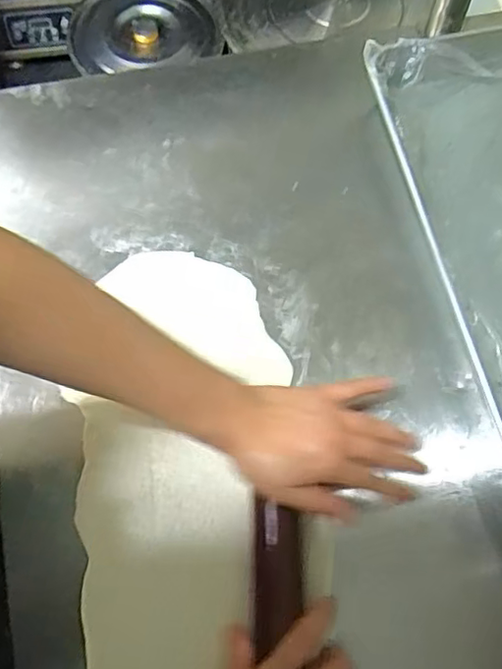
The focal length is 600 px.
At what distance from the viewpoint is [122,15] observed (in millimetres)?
1363

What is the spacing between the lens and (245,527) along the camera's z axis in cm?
47.4

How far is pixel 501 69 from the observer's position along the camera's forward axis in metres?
0.63

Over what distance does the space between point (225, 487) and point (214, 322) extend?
0.16 m

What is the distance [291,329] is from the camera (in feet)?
1.78

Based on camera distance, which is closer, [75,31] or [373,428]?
[373,428]

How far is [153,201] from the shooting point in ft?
1.98

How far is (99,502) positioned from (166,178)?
32.0 centimetres

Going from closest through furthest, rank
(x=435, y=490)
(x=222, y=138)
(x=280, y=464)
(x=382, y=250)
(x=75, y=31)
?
(x=280, y=464) < (x=435, y=490) < (x=382, y=250) < (x=222, y=138) < (x=75, y=31)

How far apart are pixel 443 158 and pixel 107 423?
41.7 centimetres

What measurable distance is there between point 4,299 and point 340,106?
0.44 m

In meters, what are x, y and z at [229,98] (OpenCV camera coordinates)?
(-0.021, -0.249, 0.650)

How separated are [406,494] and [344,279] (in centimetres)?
21.0

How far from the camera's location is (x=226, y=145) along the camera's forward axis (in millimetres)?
633

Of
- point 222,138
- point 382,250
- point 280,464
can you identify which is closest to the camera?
point 280,464

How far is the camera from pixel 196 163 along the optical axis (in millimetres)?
630

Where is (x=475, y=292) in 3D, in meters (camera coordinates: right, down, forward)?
(0.212, -0.039, 0.550)

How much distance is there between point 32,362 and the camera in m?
0.37

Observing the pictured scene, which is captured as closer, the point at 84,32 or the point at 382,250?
the point at 382,250

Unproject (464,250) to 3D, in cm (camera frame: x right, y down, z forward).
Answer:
(20.8, -8.1, 57.3)

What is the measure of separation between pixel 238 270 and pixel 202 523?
0.23 m

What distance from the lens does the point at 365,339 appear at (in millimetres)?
538

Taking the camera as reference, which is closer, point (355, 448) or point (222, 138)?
point (355, 448)
